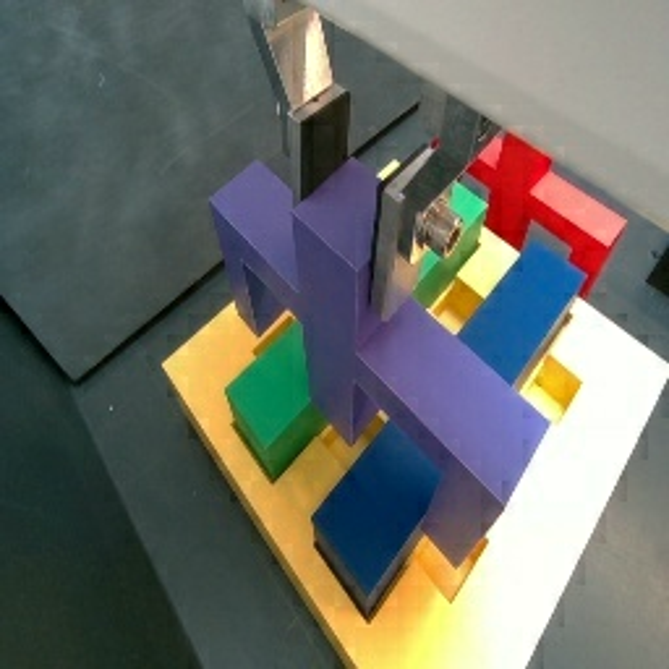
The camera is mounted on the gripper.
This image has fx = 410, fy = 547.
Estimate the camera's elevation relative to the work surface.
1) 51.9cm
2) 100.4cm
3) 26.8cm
3)
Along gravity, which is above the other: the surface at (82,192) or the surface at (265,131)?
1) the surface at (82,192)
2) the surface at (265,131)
1)
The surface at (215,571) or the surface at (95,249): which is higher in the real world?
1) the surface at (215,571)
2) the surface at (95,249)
2)
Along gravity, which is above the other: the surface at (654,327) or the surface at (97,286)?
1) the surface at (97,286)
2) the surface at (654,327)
1)
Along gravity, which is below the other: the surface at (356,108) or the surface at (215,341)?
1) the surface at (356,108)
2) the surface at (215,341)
1)
